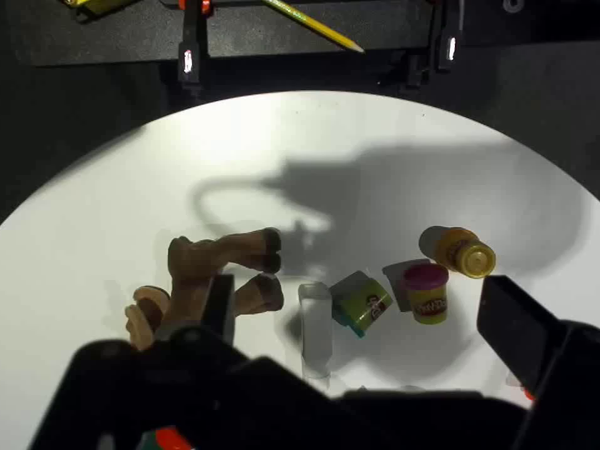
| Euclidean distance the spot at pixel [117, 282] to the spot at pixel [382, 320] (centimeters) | 31.8 |
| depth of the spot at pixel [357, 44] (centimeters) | 44.3 |
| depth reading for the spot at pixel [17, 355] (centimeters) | 53.9 |
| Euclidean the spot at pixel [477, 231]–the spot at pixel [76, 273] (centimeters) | 46.7 |
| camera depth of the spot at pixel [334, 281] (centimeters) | 54.3 |
